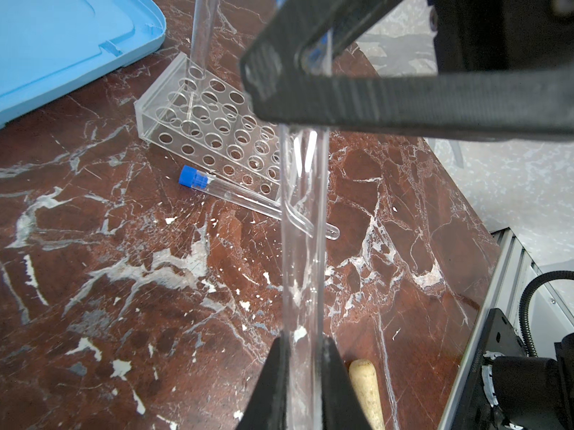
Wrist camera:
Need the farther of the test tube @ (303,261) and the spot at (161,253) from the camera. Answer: spot at (161,253)
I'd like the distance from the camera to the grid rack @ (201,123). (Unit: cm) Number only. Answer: 24.1
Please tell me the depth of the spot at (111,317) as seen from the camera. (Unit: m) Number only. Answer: 0.164
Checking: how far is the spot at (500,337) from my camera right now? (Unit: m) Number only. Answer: 0.303
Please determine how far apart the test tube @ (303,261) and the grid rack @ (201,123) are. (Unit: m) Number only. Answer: 0.208
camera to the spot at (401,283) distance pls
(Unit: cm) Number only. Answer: 27.9
